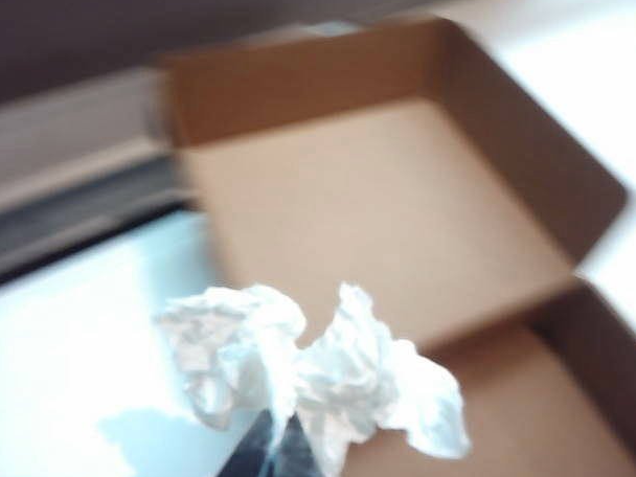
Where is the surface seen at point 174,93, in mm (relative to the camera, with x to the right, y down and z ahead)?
(-83, -84, 277)

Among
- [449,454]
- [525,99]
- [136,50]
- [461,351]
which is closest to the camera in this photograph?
[449,454]

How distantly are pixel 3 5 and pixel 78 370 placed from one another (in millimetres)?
221

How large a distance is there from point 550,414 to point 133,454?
0.795 feet

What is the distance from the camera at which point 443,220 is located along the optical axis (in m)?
0.294

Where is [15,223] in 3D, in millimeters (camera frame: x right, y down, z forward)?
(-206, -10, 327)

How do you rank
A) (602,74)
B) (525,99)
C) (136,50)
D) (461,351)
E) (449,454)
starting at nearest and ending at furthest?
1. (449,454)
2. (461,351)
3. (525,99)
4. (136,50)
5. (602,74)

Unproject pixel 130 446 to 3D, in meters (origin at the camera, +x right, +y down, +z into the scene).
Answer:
(-0.099, 0.110, 0.254)

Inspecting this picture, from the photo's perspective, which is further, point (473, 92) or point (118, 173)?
point (118, 173)

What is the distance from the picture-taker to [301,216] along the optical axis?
0.283m

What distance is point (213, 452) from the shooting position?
257 mm

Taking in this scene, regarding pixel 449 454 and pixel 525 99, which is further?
pixel 525 99

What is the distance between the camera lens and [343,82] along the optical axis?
0.323 metres

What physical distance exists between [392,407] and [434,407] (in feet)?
0.038

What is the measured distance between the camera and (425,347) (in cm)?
24.3

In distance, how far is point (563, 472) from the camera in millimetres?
271

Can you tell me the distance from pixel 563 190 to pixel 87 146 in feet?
1.082

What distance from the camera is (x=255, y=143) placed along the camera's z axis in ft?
1.034

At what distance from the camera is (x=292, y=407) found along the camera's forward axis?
127mm

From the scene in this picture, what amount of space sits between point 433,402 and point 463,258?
0.159 metres

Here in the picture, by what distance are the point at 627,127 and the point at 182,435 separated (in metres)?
0.486

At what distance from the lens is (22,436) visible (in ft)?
0.819

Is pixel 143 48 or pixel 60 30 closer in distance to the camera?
pixel 60 30
